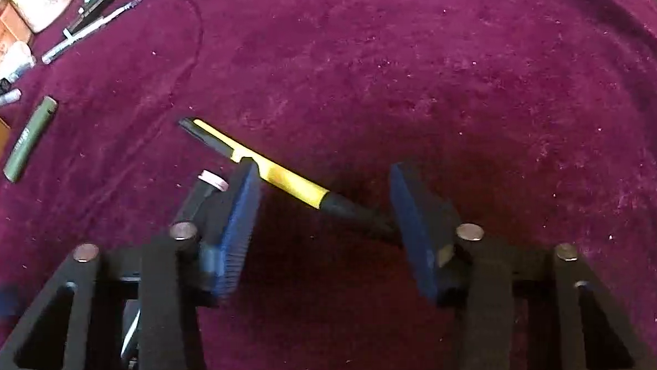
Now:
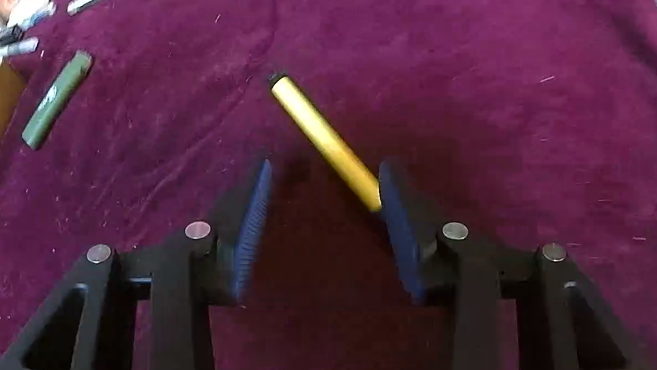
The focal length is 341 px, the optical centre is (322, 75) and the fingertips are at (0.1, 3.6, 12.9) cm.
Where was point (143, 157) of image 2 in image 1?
[89, 181]
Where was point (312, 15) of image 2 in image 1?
[235, 38]
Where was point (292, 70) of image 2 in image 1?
[207, 93]
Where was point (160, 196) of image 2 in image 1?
[98, 214]
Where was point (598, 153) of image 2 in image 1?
[550, 135]
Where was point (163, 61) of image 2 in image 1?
[111, 97]
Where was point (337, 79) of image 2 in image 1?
[247, 95]
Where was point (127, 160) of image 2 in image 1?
[77, 185]
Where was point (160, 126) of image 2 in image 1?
[104, 153]
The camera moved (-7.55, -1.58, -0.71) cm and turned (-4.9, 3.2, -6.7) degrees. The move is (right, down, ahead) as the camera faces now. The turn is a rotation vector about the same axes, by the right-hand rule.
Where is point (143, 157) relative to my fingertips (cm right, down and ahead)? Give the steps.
In image 1: (89, 181)
Lens distortion: too large to triangulate
Depth ≈ 21.6 cm
Right of the camera ≈ -12.9 cm
Down from the camera ≈ 5.8 cm
Offset = (right, down, depth) - fingertips = (-12.9, 5.8, 21.6) - (0.1, 3.6, 12.9) = (-13.0, 2.2, 8.7) cm
Would closing now pinch that exact spot? no
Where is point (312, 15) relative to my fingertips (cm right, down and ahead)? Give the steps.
In image 1: (235, 38)
Lens distortion: small
With the camera's turn undone = (235, 38) rotated by (4.9, -3.2, 6.7) degrees = (220, -4)
Parallax in x = 220 - 312 = -92 px
Pixels from centre = 220 - 322 = -102 px
Depth = (focal length × move right - pixels from centre × move ahead) / parallax = (341 × (-7.55) - (-102) × (-0.71)) / (-92) = (-2574.55 - 72.42) / (-92) = -2646.97 / (-92) = 28.8 cm
Right of the camera = (x - centre x) × depth / focal length = (312 - 322) × 28.8 / 341 = -0.8 cm
Down from the camera = (y - centre y) × depth / focal length = (15 - 75) × 28.8 / 341 = -5.1 cm
Offset = (right, down, depth) - fingertips = (-0.8, -5.1, 28.8) - (0.1, 3.6, 12.9) = (-0.9, -8.7, 15.9) cm
Would closing now pinch that exact spot? no
